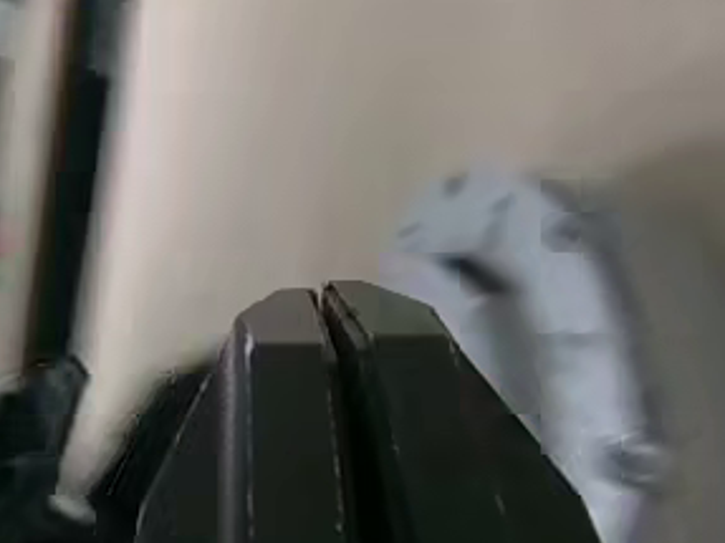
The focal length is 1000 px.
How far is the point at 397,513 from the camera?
0.220ft

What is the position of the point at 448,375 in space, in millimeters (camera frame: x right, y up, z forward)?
(6, -8, 77)

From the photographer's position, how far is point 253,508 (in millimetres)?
66

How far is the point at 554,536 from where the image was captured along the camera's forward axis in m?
0.068

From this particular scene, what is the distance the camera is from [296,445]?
0.071 metres

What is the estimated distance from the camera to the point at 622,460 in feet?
0.451

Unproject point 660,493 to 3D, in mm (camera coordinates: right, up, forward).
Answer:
(38, -28, 137)

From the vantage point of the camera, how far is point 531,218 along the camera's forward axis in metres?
0.155

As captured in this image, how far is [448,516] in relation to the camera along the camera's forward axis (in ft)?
0.216

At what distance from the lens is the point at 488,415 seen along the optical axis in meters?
0.075

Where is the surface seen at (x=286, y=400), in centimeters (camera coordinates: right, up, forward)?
(-0.6, -1.0, 7.5)

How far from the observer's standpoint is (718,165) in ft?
0.553
